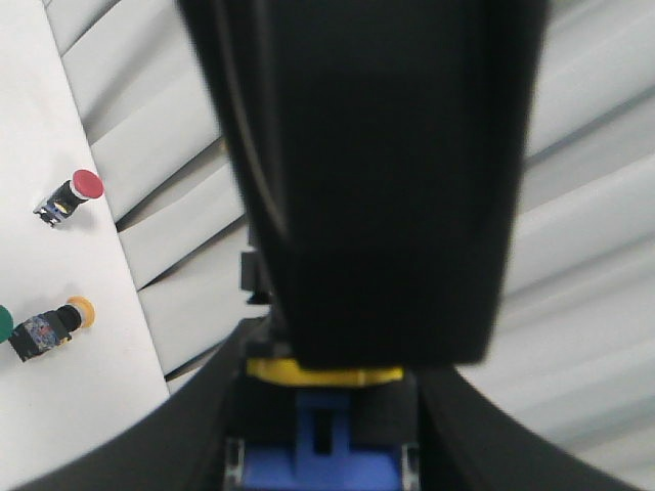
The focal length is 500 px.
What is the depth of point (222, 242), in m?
0.658
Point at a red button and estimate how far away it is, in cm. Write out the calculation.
Position in the image: (87, 183)
Endpoints: (74, 184), (102, 184)
Apparent size = 102 − 74 = 28 px
True size ≈ 3.3 cm
Depth = focal length × true size ÷ apparent size = 500 × 3.3 ÷ 28 = 58.9 cm
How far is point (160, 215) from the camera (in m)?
0.669
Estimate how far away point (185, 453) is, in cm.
6.4
